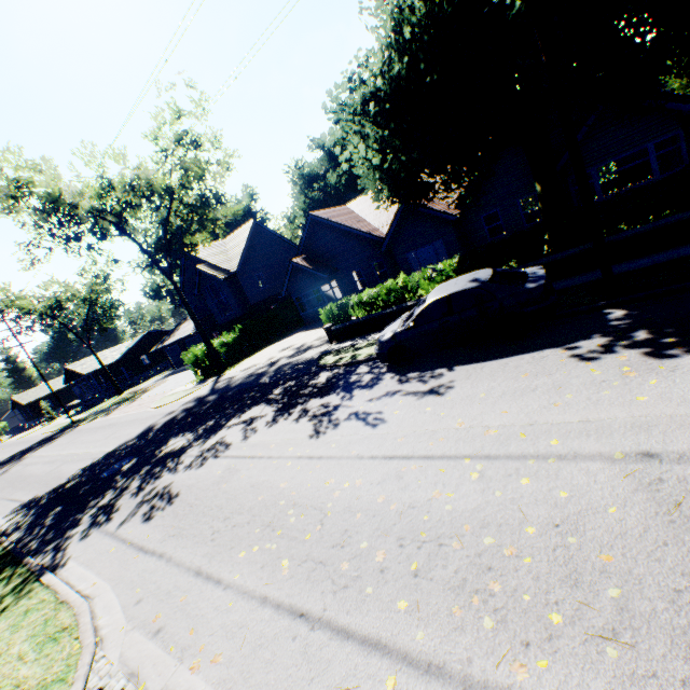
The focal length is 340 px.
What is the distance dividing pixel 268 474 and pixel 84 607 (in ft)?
11.3

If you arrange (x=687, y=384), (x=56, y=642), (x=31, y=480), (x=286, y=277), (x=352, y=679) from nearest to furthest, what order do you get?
(x=352, y=679) → (x=687, y=384) → (x=56, y=642) → (x=31, y=480) → (x=286, y=277)

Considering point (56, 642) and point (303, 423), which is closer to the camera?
point (56, 642)

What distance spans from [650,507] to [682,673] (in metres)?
1.43

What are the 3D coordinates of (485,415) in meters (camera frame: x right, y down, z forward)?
(2.42, 1.21, 5.92)

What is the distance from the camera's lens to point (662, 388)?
15.5 feet

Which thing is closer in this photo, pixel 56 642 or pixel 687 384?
pixel 687 384

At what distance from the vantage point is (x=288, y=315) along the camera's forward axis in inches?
1289

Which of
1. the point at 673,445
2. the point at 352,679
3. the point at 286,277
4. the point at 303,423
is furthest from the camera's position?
the point at 286,277

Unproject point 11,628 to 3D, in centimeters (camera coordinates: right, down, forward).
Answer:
(-572, 485, 591)

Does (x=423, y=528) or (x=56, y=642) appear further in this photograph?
(x=56, y=642)

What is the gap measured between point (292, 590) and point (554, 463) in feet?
11.8

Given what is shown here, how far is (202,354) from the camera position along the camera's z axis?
25.0 m

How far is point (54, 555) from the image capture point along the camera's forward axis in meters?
8.16

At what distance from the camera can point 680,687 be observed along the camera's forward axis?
7.25ft

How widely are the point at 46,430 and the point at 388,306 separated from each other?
159 feet

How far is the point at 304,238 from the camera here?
1060 inches

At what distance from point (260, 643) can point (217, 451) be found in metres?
6.82

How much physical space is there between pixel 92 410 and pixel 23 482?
28.9 m

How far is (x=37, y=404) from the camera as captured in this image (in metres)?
65.8

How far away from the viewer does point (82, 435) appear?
83.6ft

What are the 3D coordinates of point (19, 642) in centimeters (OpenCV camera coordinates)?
(-513, 469, 545)

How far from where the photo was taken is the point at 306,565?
4.49 meters
